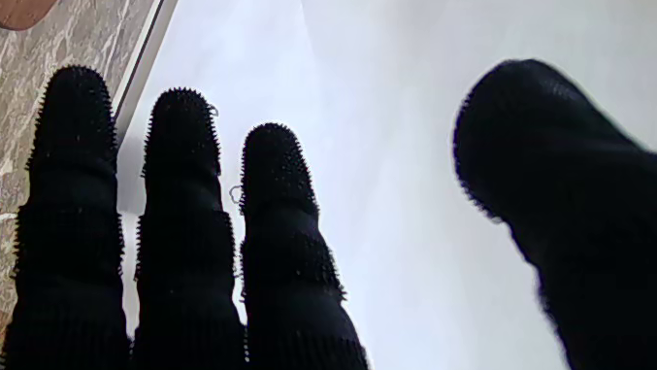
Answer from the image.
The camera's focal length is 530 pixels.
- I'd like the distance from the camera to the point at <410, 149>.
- About 62.0 cm.
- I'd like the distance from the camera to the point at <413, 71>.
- About 62.6 cm.
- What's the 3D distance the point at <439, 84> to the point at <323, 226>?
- About 20.4 cm.
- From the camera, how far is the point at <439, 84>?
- About 62.7 cm.
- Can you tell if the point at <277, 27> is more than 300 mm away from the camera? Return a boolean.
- True
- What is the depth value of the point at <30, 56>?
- About 29.6 cm.
